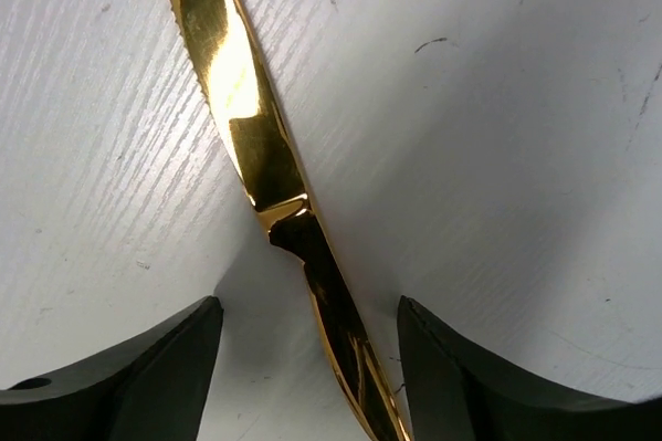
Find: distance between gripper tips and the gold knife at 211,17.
About 92 mm.
